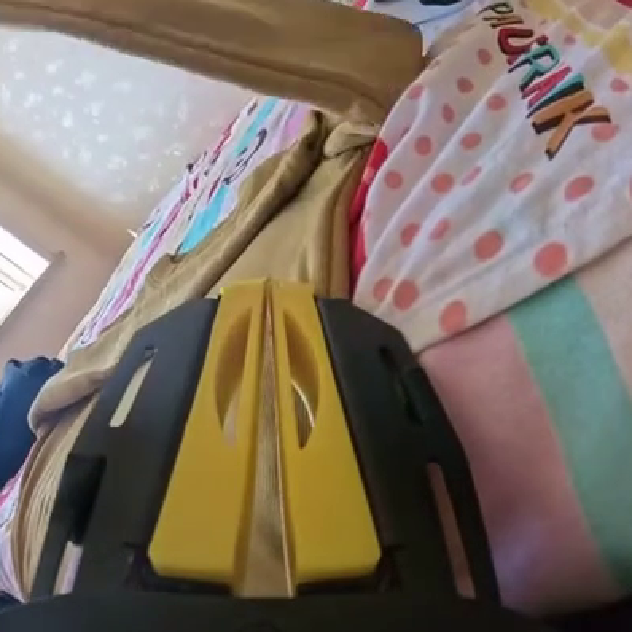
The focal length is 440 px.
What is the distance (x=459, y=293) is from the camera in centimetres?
13.0

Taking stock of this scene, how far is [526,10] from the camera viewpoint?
0.699 feet

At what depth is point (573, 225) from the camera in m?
0.108

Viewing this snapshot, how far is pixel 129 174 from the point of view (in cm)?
200.4

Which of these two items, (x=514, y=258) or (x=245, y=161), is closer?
(x=514, y=258)

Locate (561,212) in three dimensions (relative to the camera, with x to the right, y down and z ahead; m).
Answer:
(0.069, -0.028, 0.114)

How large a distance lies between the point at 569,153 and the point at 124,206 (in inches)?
92.36

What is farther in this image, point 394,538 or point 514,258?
point 514,258

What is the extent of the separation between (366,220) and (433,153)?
0.143 ft

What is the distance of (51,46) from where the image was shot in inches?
60.93

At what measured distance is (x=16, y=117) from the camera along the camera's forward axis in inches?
70.24

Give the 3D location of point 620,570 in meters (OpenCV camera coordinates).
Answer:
(0.073, 0.059, 0.083)

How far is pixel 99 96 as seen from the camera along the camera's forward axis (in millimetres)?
1719

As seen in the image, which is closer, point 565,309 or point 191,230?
point 565,309

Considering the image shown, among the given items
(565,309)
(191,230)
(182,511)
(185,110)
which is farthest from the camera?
(185,110)

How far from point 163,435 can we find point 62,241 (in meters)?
2.497

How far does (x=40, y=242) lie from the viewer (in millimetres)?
2048

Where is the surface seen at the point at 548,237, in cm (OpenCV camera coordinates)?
(6.4, -2.1, 11.4)

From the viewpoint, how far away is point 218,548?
6.1cm

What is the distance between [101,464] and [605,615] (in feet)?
0.401

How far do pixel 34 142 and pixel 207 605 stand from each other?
2.500m

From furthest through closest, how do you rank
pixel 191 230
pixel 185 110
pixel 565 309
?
pixel 185 110 → pixel 191 230 → pixel 565 309

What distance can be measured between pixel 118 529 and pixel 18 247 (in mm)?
2477
